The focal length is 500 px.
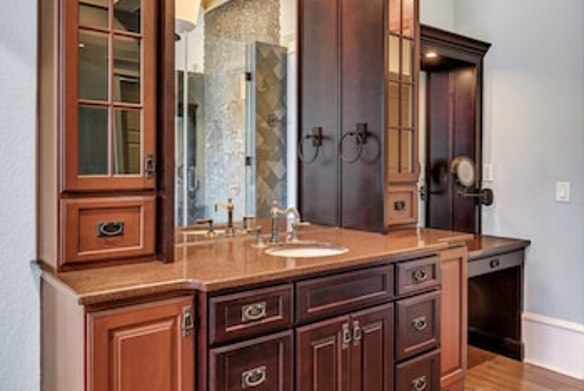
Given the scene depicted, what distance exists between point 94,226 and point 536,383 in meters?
2.64

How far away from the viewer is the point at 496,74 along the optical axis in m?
3.45

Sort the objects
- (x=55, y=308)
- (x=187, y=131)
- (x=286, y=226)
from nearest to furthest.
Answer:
(x=55, y=308)
(x=187, y=131)
(x=286, y=226)

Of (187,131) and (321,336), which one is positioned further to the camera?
(187,131)

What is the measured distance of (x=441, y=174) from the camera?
3590 millimetres

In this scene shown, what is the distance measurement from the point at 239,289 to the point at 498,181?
8.11 ft

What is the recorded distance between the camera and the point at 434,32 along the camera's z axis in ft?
10.1

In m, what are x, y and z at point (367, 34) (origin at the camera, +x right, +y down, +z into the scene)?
(0.39, -0.83, 2.56)

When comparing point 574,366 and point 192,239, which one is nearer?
point 192,239

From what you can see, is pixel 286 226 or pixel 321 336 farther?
pixel 286 226

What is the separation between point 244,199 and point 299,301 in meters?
0.93

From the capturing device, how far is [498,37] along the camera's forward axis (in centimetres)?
343

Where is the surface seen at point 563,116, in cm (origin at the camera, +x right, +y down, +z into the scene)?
(167, -50, 313)

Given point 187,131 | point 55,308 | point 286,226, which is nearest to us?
point 55,308

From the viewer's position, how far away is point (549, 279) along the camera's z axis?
3.23m

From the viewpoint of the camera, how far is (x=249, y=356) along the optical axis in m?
1.68

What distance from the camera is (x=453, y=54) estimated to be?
3.28 m

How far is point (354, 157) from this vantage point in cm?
266

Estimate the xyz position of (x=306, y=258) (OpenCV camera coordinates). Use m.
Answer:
(0.05, 0.24, 2.00)

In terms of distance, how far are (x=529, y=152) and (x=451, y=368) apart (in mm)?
1541

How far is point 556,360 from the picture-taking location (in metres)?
3.18

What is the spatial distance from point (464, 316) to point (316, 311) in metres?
1.16

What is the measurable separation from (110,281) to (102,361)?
0.75 feet
